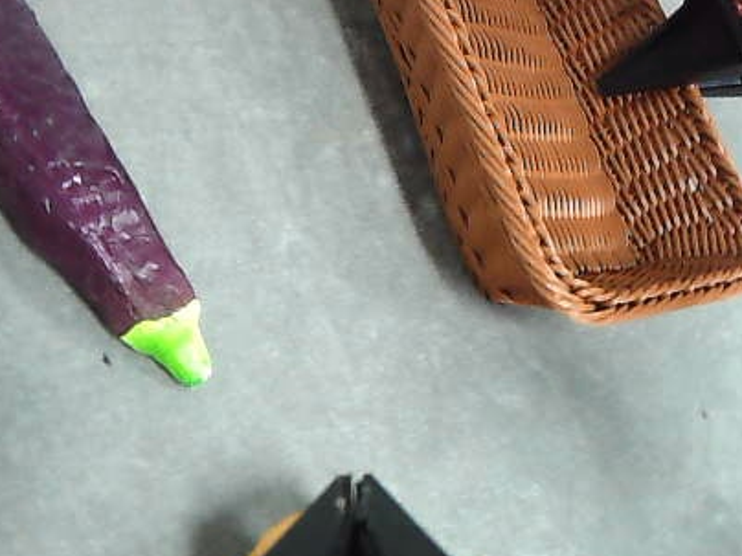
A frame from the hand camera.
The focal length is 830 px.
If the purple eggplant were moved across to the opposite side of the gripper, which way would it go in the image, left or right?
right
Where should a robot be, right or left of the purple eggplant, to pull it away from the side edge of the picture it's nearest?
right
